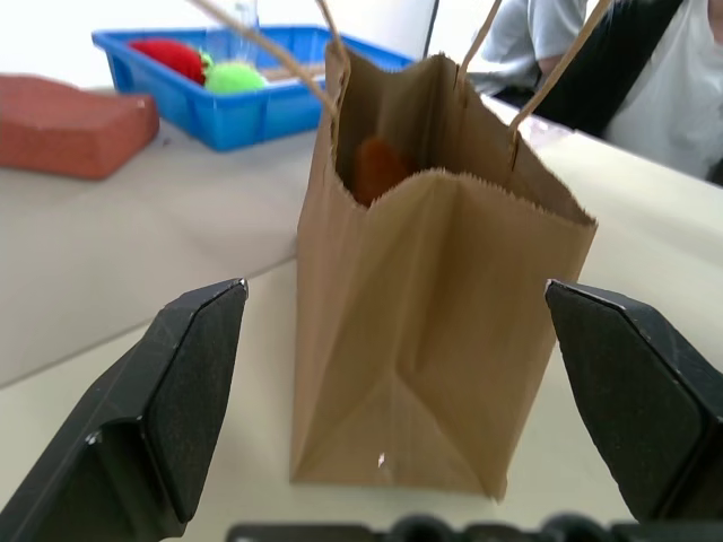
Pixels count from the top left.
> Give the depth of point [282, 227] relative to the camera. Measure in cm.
About 35.2 cm
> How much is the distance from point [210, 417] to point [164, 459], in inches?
About 0.6 in
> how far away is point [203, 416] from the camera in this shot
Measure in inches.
About 3.0 in
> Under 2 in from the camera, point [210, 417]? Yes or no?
No
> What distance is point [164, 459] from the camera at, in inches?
About 2.5 in
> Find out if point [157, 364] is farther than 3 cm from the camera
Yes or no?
Yes
